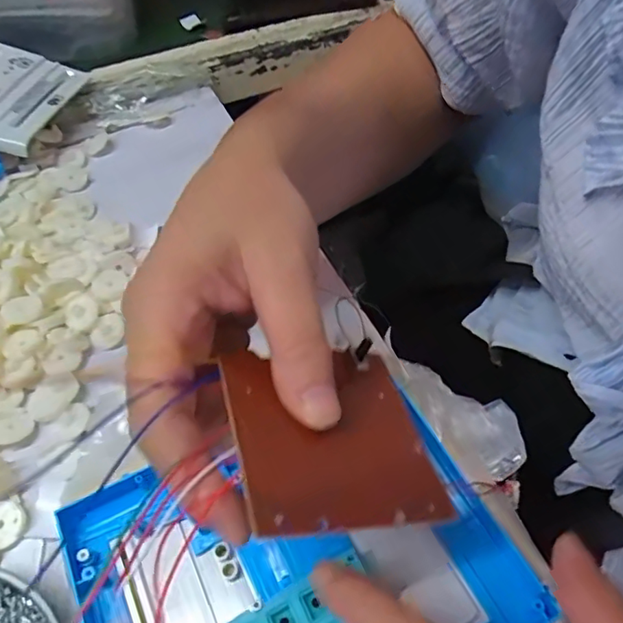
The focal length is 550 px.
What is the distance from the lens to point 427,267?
91.3 centimetres

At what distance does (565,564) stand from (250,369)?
0.412 feet

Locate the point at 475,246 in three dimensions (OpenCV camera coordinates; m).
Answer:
(0.279, -0.110, 0.930)

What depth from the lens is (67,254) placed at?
14.87 inches

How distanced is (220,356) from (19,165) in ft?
1.179

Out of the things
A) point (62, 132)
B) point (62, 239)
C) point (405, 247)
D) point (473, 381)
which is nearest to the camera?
point (62, 239)

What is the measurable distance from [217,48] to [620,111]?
43.1 centimetres

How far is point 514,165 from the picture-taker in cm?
90.0

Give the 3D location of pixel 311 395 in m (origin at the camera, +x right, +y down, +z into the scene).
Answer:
(0.000, 0.028, 0.181)

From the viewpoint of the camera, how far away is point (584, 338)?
0.880 feet

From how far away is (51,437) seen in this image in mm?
301

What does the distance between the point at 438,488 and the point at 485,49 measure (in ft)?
0.759

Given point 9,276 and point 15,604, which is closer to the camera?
point 15,604

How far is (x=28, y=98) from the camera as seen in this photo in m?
0.457

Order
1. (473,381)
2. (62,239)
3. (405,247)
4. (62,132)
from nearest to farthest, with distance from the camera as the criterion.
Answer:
(62,239) → (473,381) → (62,132) → (405,247)

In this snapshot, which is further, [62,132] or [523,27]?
[62,132]

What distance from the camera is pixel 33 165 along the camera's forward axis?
0.449 m

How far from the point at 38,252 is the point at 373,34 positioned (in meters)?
0.261

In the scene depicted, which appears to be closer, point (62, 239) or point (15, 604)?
point (15, 604)

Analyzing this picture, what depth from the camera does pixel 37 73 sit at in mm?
474

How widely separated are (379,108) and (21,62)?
1.157 ft

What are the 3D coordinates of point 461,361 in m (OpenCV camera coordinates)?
(0.117, 0.039, 0.426)

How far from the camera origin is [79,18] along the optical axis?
0.540 m
